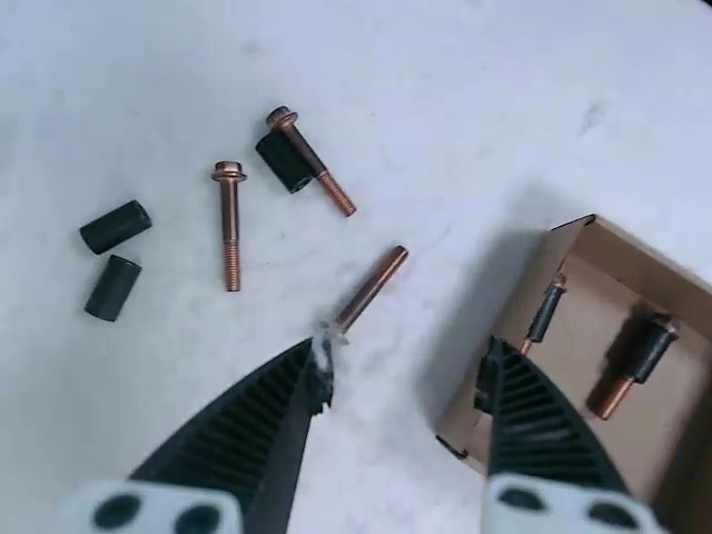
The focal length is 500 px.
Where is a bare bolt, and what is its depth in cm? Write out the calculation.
Position in the image: (369, 287)
Edges: (337, 326), (403, 247)
Size in pixels = sqrt((403 - 337)**2 + (326 - 247)**2) = 103 px
Actual size ~ 6.1 cm
Distance = focal length * actual size / size in pixels = 500 * 6.1 / 103 = 29.6 cm
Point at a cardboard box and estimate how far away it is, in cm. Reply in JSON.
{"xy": [636, 243], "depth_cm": 26.9}
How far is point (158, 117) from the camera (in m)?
0.298
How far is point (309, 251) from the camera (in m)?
0.298
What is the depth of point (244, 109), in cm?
30.4
